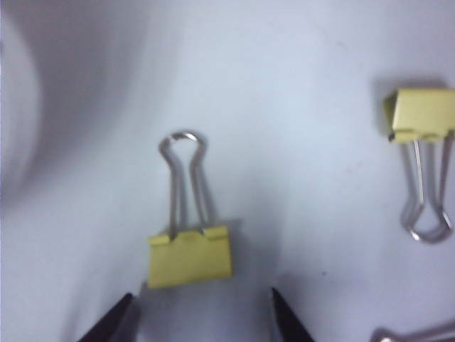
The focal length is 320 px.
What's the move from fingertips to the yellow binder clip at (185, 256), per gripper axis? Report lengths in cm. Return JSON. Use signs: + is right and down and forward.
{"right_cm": -0.5, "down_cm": -1.0, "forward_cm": 0.7}
